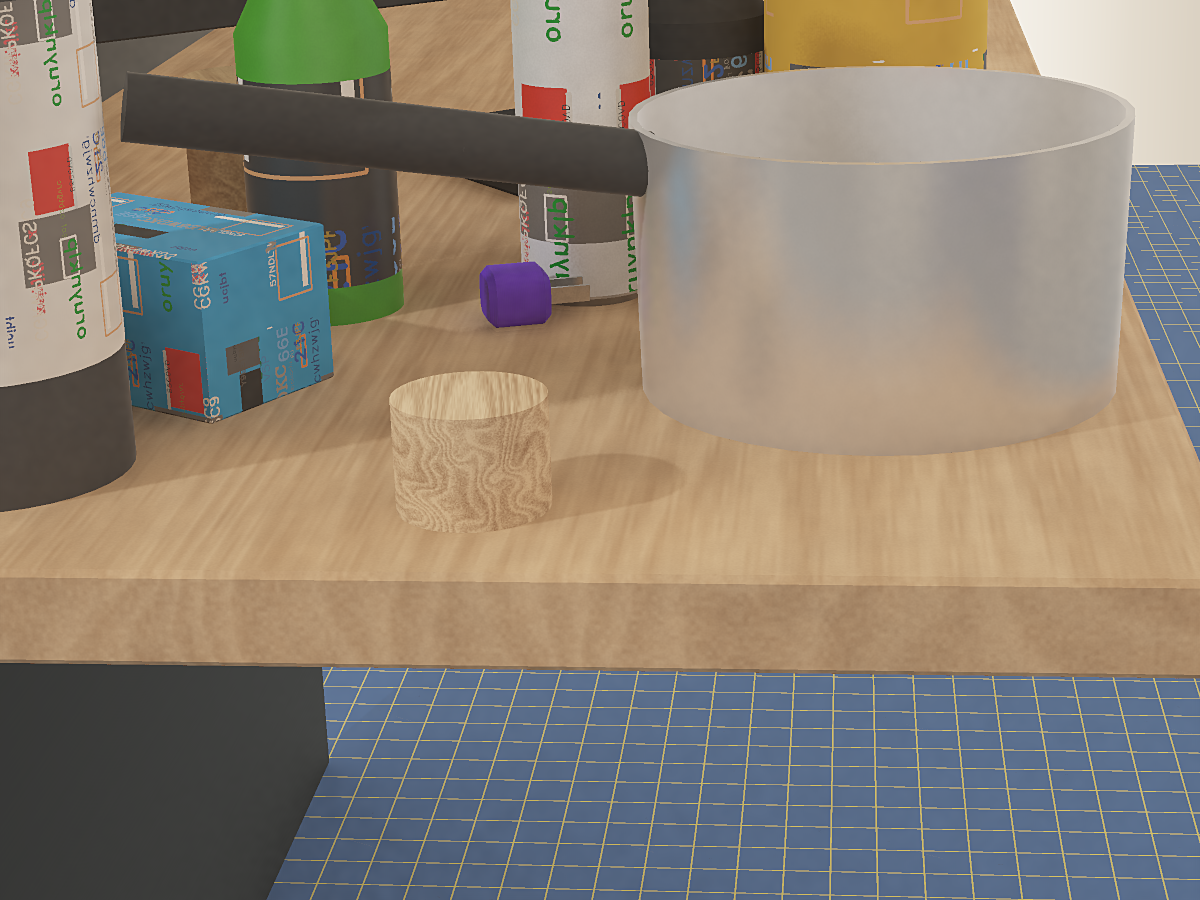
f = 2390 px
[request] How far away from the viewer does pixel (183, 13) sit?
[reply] 106.7 centimetres
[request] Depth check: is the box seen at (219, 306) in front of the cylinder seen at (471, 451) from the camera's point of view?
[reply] no
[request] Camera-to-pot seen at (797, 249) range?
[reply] 74.5 centimetres
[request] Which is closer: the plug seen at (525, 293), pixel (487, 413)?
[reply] pixel (487, 413)
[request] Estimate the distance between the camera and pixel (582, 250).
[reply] 92.7 centimetres
